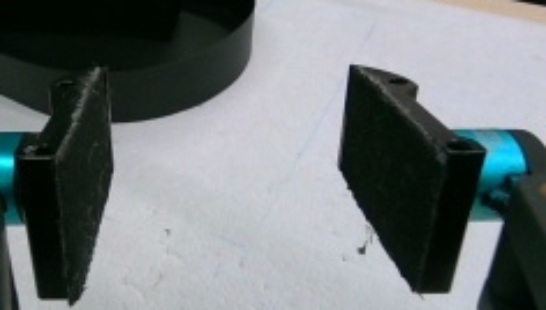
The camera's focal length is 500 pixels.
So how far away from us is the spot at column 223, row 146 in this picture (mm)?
230
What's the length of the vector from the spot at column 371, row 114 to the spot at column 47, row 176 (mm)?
62
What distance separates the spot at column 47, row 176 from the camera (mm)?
72
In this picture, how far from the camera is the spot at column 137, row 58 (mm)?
283
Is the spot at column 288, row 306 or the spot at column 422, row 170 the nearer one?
spot at column 422, row 170
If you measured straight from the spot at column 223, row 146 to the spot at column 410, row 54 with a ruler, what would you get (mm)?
136
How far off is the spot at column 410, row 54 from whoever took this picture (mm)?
303
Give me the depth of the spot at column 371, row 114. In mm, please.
103
